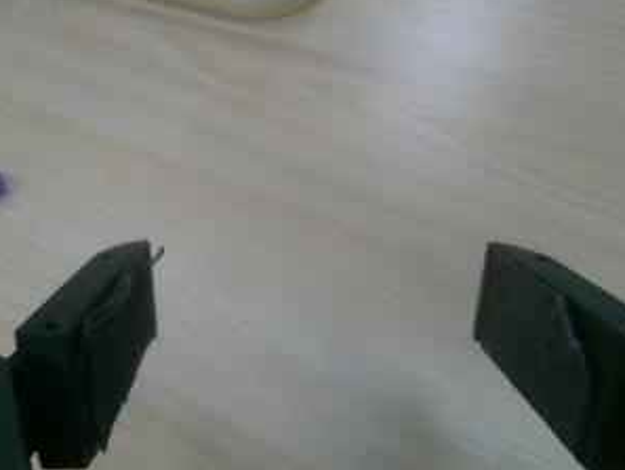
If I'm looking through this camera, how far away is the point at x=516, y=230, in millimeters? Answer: roughly 162 mm
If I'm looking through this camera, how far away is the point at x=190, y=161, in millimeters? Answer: roughly 178 mm
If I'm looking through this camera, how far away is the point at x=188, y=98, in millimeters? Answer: roughly 198 mm
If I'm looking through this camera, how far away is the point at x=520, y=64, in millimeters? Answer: roughly 211 mm
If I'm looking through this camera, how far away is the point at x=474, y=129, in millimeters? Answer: roughly 189 mm
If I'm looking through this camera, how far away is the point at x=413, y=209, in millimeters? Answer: roughly 167 mm
